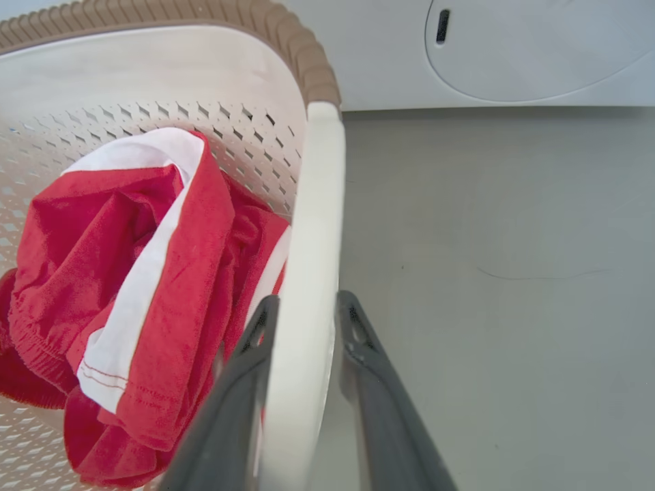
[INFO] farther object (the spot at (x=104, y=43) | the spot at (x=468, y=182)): the spot at (x=468, y=182)
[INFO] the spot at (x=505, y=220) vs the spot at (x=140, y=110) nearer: the spot at (x=140, y=110)
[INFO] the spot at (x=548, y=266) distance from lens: 21.9 cm
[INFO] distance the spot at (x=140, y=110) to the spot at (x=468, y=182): 21.0 cm
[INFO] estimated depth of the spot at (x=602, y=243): 21.8 cm
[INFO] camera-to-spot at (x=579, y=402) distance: 19.4 cm
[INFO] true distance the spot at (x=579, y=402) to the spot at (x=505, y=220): 11.9 cm
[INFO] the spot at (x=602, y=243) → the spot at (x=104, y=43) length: 29.2 cm
